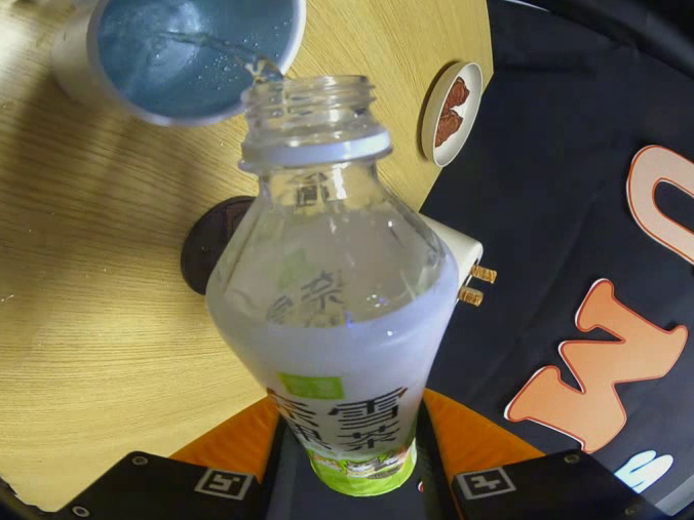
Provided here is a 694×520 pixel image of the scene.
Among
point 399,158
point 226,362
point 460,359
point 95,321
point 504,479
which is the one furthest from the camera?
point 460,359

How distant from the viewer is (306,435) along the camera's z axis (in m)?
0.103

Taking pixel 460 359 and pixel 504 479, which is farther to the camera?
pixel 460 359

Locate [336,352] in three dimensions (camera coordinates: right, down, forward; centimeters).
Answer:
(-0.2, 2.2, 6.7)

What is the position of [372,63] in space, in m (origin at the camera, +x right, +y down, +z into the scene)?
(0.024, -0.239, 0.298)

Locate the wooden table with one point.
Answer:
(32, 280)

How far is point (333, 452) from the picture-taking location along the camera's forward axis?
109 mm

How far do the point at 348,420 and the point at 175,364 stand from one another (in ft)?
0.997

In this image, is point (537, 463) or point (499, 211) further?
point (499, 211)

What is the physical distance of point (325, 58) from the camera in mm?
251

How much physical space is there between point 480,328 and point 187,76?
60.2 centimetres

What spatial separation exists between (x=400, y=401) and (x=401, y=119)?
1.385 ft

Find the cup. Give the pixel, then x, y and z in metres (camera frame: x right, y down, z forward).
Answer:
[177, 23], at (-0.094, -0.145, 0.118)

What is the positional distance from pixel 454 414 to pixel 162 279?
0.239 metres

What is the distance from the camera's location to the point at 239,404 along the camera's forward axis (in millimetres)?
499

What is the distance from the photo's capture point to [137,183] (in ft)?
0.603

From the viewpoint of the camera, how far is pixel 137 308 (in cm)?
23.6

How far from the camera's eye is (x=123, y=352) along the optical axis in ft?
0.792

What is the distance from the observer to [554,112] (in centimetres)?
57.8
